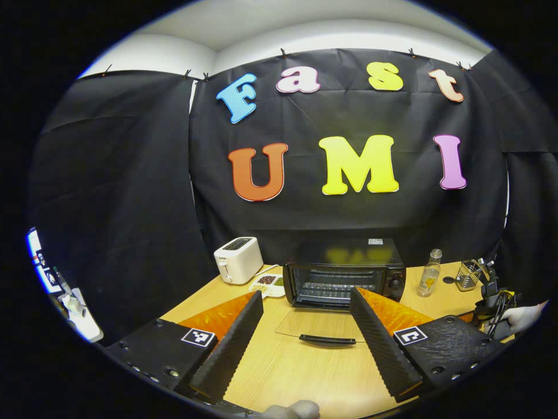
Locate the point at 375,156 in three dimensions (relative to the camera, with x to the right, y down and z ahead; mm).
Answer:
(402, -259, 681)

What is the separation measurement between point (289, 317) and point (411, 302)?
1.247ft

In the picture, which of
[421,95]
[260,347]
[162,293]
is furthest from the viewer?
[162,293]

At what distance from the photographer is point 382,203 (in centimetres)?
68.4

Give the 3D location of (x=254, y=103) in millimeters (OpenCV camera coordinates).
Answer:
(-150, -617, 810)

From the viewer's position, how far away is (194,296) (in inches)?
23.12

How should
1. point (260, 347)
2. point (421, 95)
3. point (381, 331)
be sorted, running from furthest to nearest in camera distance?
1. point (421, 95)
2. point (260, 347)
3. point (381, 331)

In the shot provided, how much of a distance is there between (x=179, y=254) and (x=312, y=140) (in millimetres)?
895

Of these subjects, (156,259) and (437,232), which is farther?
(156,259)

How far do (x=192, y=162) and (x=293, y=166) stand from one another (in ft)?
1.821

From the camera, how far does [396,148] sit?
64.0cm

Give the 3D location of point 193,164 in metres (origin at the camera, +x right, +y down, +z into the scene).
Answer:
(-0.470, -0.269, 0.904)

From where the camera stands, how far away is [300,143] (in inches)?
30.66

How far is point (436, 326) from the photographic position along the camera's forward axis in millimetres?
48

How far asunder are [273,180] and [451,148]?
86.2 centimetres

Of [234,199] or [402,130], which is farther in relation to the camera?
[234,199]

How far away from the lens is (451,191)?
54.7 centimetres

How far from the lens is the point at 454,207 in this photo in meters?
0.549

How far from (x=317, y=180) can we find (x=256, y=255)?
449 mm

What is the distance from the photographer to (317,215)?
786 mm

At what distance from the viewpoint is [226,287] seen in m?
0.655

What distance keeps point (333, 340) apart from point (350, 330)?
0.067m

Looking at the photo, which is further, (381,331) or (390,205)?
(390,205)
